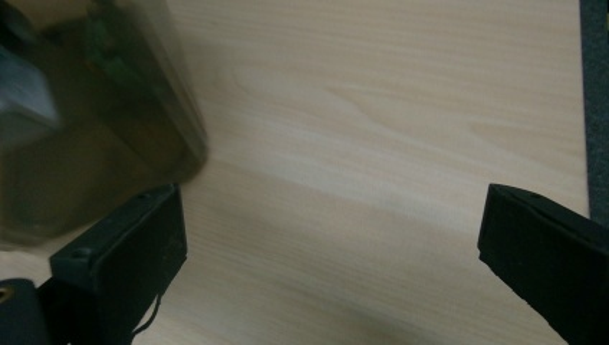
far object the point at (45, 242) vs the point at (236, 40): point at (236, 40)
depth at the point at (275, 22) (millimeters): 231
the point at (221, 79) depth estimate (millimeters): 210
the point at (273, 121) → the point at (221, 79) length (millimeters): 53
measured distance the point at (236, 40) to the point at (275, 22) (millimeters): 32
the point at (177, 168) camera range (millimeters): 181
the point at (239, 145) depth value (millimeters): 184
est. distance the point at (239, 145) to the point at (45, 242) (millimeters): 117
